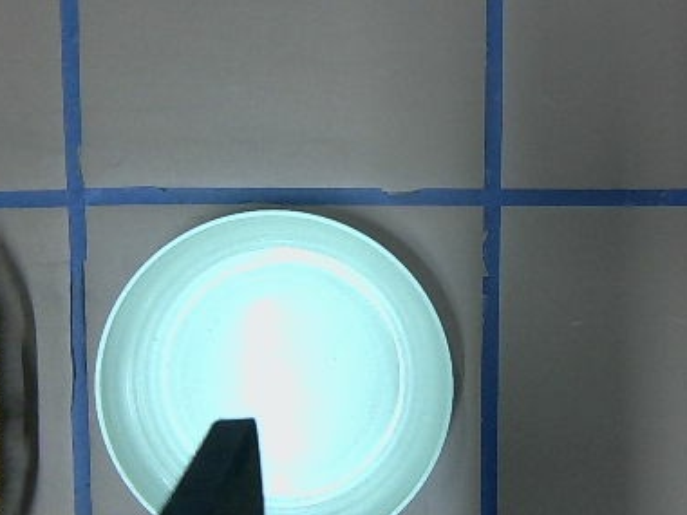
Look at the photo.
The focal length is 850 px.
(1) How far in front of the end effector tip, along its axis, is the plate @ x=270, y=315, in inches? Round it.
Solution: Something like 12in.
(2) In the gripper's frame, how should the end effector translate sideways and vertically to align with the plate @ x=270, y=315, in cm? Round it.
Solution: Shift 12cm to the left and 7cm down.
